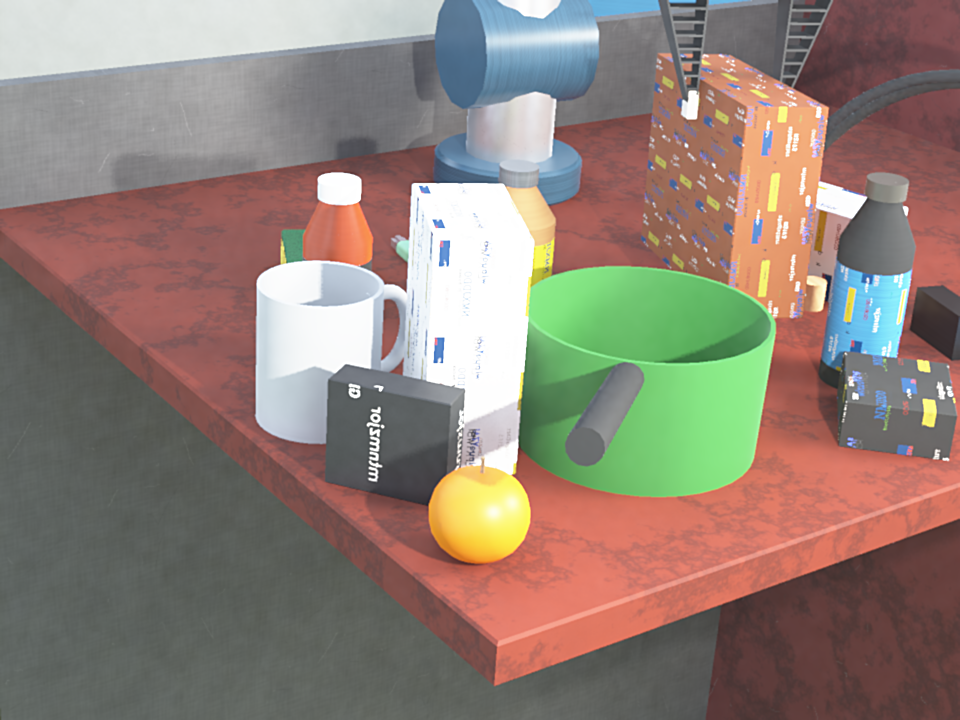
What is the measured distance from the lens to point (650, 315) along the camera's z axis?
125.3 cm

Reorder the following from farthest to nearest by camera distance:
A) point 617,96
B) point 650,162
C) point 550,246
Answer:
point 617,96 > point 650,162 > point 550,246

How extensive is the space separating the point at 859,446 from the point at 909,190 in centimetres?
61.7

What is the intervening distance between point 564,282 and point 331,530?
0.836 ft

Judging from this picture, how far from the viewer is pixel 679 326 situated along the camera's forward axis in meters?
1.25

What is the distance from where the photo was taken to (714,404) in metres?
1.11

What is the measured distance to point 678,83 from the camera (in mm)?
1372

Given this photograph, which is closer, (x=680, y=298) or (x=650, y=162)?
(x=680, y=298)

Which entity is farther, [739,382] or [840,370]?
[840,370]

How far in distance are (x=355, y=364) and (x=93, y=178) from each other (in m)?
0.54

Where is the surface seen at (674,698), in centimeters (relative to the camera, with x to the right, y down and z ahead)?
(26.7, 46.5, 238.9)

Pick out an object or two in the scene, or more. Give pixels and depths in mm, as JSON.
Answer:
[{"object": "mug", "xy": [316, 340], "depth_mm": 1137}]

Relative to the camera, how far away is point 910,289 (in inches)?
59.12

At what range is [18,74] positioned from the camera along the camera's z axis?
4268mm

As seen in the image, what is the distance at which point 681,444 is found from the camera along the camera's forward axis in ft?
3.66

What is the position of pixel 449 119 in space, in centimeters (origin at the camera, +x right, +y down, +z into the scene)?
(-3.1, -24.8, 179.6)

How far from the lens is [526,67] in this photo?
5.206 ft

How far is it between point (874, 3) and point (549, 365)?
1.00 meters
